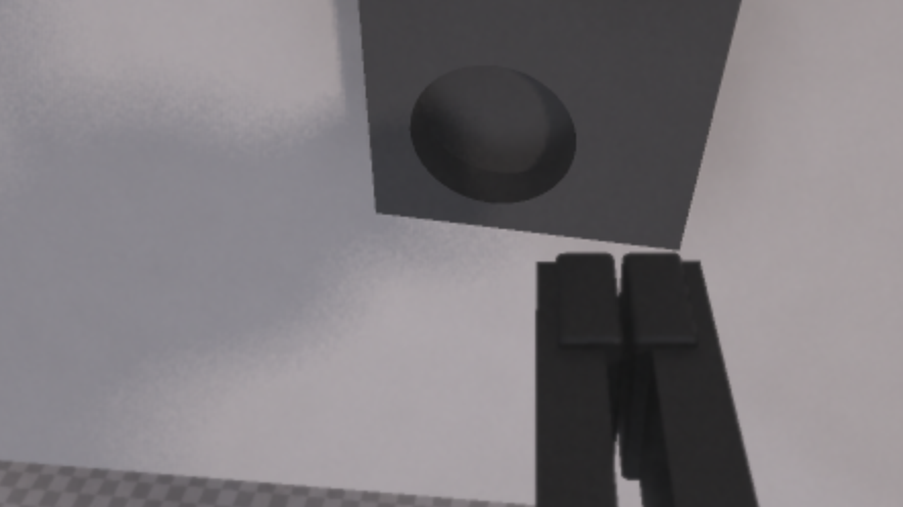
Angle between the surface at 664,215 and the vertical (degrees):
90°
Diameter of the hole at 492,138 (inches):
1.3 in
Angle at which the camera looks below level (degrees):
45°
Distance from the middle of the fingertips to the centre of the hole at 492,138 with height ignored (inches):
1.2 in
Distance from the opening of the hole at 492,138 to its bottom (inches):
0.4 in
